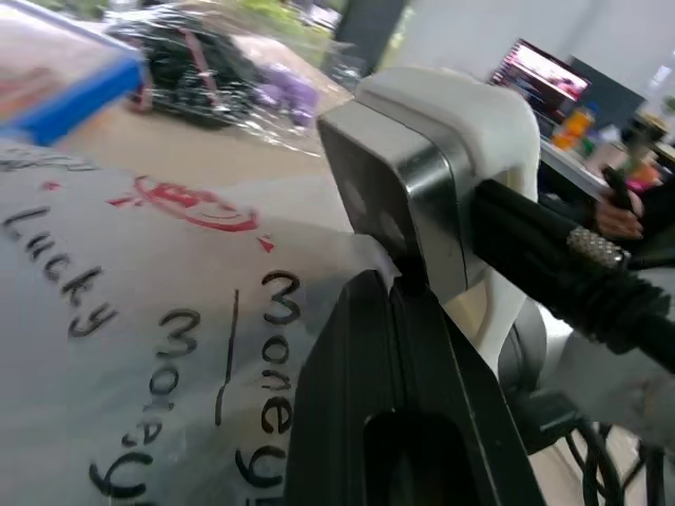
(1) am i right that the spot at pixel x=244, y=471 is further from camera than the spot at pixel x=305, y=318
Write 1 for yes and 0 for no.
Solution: 0
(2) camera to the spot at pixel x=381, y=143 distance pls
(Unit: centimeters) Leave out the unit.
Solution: 8.4
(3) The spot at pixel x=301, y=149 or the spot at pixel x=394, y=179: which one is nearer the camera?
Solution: spot at pixel x=394, y=179
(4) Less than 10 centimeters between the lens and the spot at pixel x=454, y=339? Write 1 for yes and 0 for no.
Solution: 1
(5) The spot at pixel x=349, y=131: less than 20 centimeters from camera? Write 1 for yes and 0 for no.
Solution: 1
